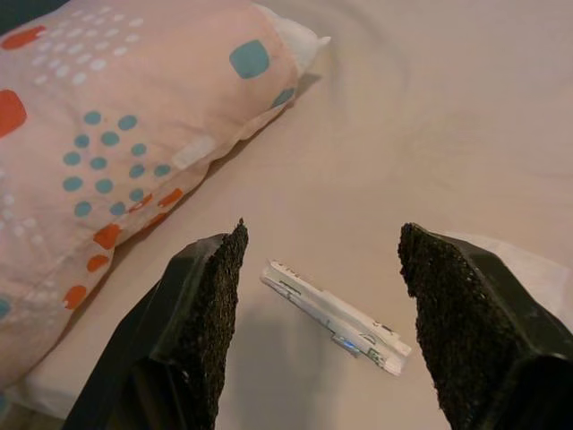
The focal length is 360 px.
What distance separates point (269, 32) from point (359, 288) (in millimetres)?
284

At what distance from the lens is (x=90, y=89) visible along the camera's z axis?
1.118 ft

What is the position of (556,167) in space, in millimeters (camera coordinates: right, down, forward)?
(255, -41, 337)

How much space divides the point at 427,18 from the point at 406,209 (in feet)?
1.027

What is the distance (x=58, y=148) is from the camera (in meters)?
0.328

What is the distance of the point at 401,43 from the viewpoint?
48.1cm

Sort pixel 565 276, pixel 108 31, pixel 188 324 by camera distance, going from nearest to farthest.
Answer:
pixel 188 324
pixel 565 276
pixel 108 31

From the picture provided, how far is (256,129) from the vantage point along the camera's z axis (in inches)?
17.31

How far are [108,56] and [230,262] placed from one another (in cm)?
34.3

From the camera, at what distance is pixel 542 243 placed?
0.995 ft

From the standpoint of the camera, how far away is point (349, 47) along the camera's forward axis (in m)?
0.501

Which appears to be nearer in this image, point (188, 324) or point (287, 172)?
point (188, 324)

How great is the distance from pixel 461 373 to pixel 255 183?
355 mm

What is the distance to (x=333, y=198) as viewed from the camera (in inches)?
14.88

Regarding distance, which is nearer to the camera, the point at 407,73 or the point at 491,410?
the point at 491,410

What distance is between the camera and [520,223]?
317 millimetres

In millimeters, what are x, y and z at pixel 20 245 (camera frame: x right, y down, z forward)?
(-232, 30, 320)
